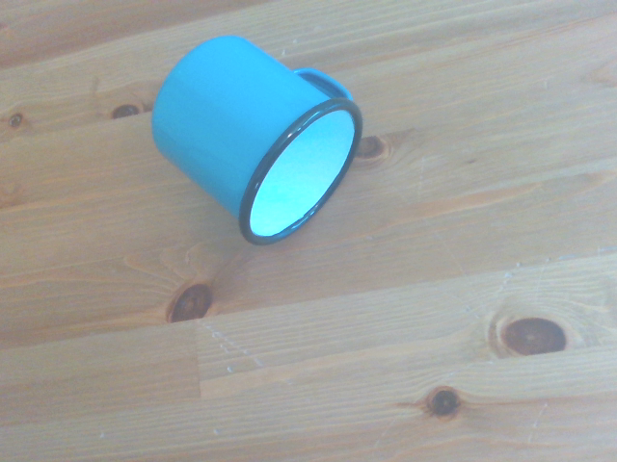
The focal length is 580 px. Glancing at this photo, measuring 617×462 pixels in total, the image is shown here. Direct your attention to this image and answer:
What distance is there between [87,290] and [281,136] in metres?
0.179

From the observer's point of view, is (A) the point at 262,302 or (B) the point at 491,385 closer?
(B) the point at 491,385

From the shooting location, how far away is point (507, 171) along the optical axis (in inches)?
13.45

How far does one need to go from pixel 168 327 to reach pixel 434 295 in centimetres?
15.9

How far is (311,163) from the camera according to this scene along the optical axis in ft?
1.071

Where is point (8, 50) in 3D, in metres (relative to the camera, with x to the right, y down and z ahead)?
(-0.214, -0.129, 0.413)

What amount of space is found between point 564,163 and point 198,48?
21.4 cm

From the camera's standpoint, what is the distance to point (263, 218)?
1.034 ft

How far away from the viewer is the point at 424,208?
344 mm

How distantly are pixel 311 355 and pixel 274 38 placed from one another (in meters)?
0.206

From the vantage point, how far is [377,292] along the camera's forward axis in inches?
13.25

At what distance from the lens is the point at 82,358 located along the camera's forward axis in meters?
0.356

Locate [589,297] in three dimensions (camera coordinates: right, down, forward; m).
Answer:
(0.151, 0.036, 0.317)

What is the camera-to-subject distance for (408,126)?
14.07 inches

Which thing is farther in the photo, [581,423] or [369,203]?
[369,203]

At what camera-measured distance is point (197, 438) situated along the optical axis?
13.15 inches

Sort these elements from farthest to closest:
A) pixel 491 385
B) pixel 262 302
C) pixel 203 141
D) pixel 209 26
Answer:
pixel 209 26 → pixel 262 302 → pixel 491 385 → pixel 203 141

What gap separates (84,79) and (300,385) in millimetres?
251

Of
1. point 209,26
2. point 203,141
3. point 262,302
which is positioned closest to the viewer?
point 203,141

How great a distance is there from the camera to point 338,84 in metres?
0.358

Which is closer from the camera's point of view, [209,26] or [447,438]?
[447,438]

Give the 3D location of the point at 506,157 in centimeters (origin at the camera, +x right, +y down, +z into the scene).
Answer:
(11.5, -4.4, 34.4)

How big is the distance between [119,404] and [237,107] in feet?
0.631
